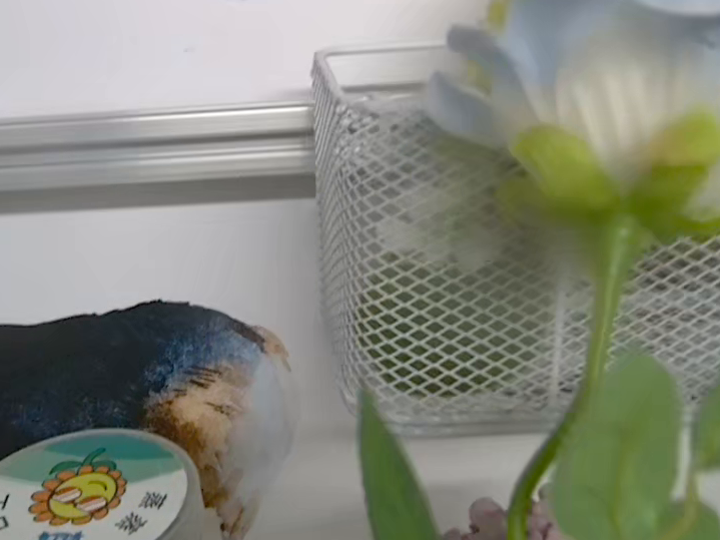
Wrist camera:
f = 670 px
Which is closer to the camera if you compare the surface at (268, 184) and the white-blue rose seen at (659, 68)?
the white-blue rose seen at (659, 68)
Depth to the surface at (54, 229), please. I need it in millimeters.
329 mm
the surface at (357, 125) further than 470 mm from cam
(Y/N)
N
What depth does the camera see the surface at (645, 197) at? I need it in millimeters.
155 mm
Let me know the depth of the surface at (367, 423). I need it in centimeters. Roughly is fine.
14 cm
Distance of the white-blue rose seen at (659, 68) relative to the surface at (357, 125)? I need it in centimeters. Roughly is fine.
10 cm
